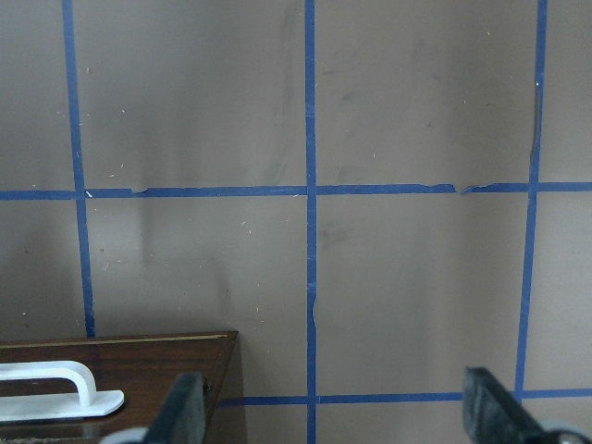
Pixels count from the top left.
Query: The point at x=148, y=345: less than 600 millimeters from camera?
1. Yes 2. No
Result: 1. Yes
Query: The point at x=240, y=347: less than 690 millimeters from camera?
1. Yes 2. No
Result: 1. Yes
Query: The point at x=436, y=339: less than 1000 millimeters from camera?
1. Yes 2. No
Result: 1. Yes
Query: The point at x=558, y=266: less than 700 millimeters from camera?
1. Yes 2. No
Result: 1. Yes
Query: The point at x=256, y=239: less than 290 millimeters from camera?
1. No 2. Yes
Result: 1. No
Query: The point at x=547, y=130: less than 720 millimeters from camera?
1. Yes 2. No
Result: 1. Yes
